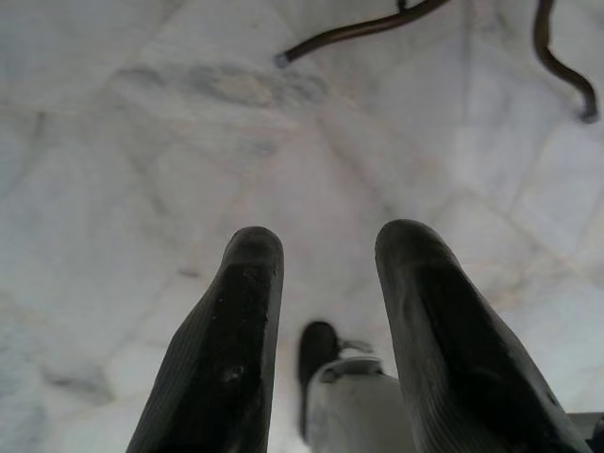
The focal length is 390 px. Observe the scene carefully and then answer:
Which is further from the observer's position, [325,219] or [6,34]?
[6,34]

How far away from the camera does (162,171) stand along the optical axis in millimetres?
671

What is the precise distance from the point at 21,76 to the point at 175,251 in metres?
0.557

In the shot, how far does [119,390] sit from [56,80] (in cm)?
64.1

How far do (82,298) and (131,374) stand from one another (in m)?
0.149

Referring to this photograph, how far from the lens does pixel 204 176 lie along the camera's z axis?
0.674 meters

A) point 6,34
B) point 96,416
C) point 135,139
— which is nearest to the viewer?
point 96,416

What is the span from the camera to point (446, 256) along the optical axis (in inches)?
3.82

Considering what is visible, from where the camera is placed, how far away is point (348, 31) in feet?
2.106

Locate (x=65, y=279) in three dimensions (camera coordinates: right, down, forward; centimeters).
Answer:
(-40.1, 9.0, 63.3)

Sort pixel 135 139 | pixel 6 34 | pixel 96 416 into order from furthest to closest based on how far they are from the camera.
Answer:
1. pixel 6 34
2. pixel 135 139
3. pixel 96 416

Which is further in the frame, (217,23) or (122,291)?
(217,23)

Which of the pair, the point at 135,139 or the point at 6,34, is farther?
the point at 6,34

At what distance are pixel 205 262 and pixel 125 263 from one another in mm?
134

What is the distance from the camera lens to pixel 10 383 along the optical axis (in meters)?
0.603

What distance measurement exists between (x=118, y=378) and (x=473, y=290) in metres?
0.671

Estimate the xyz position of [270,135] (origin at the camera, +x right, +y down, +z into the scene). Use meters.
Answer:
(-0.065, -0.165, 0.696)

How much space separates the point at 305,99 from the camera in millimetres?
716

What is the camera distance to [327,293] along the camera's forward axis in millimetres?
663

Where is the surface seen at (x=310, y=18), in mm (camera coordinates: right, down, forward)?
(9, -411, 754)

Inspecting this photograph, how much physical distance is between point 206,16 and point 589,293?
2.957 ft

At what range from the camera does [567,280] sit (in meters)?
0.708

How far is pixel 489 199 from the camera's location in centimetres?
72.6
